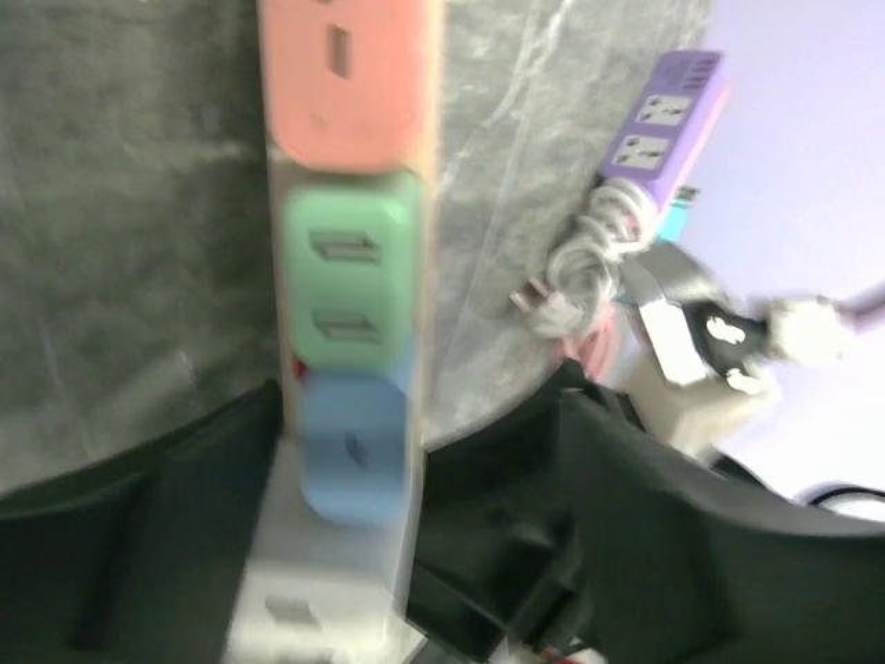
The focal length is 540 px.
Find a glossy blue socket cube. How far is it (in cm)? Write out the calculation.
Pixel: (351, 415)
Endpoints: (297, 434), (407, 438)
Size in the image = sqrt((407 - 297)^2 + (438 - 434)^2) = 110 px
Physical size: about 2.7 cm
Distance = focal length * physical size / size in the image = 540 * 2.7 / 110 = 13.3 cm
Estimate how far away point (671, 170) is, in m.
0.411
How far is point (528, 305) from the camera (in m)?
0.377
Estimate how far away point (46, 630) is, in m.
0.067
